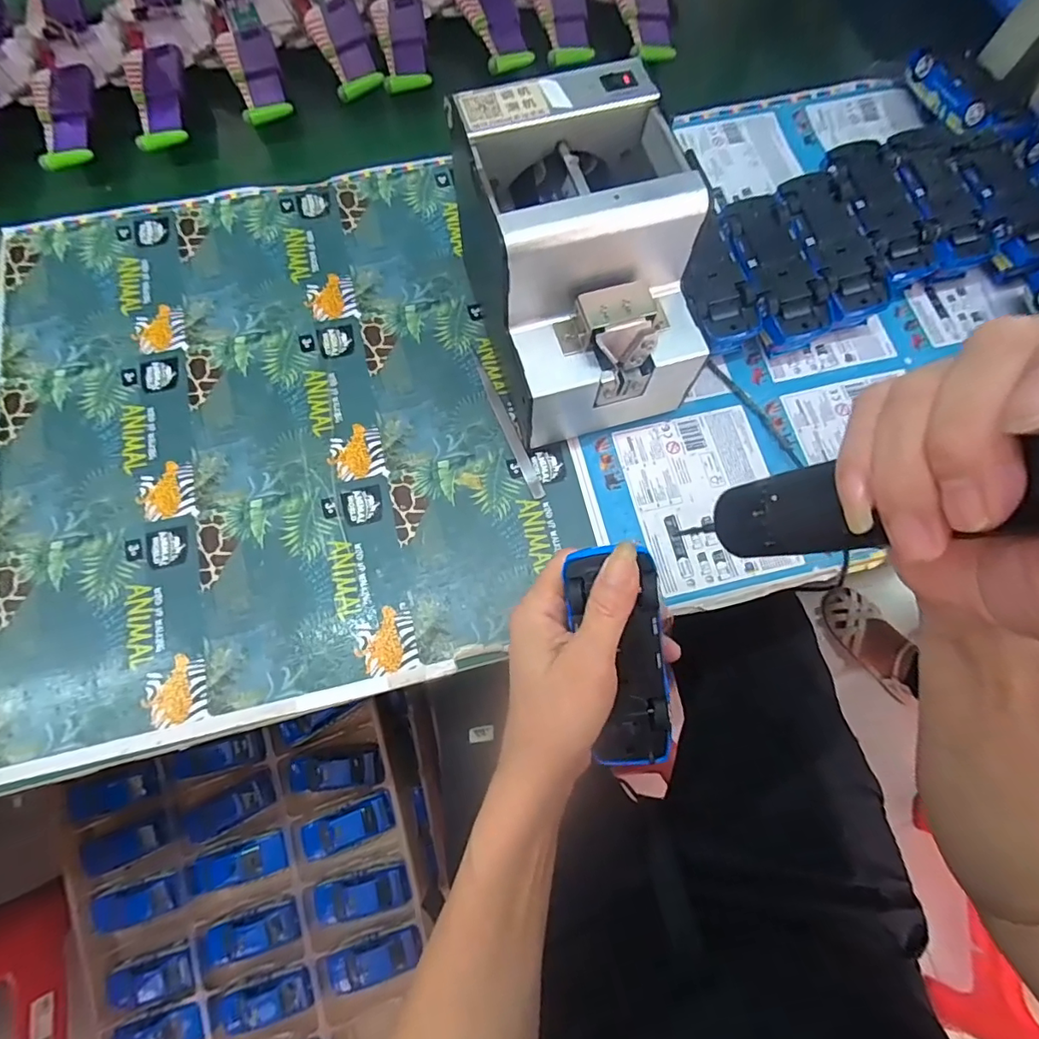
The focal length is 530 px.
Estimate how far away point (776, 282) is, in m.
0.405
